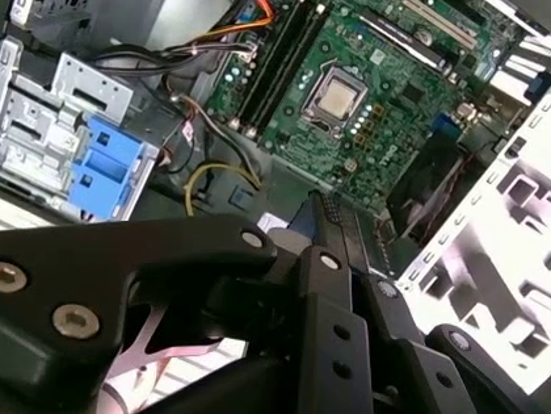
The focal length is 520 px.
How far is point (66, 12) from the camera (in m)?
0.480
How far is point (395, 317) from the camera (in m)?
0.117
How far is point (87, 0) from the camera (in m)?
0.516
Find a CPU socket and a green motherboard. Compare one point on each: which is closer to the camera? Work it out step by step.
CPU socket: at (337, 95), depth: about 54.9 cm
Green motherboard: at (396, 45), depth: about 46.2 cm
Comparison: 46.2 < 54.9
Answer: green motherboard
